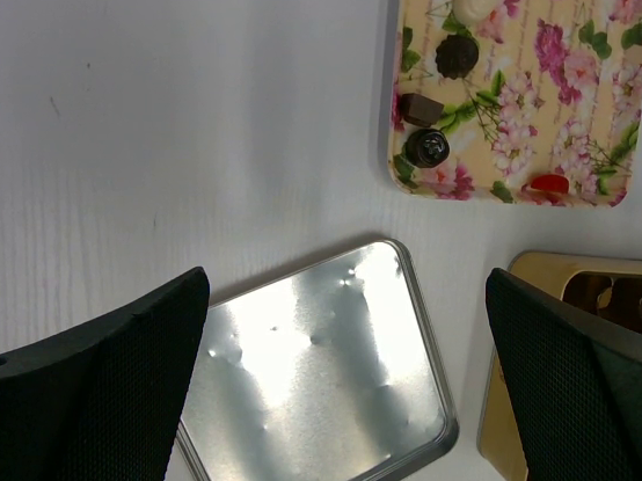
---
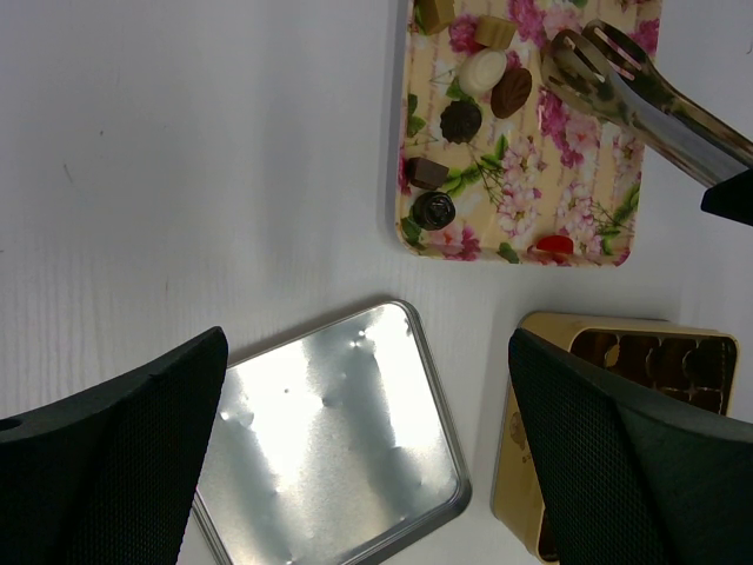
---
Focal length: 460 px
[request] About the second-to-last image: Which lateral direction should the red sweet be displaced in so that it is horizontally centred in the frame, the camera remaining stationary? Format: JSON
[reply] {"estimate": "left"}
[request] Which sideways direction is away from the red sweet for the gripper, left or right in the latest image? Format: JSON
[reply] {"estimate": "left"}
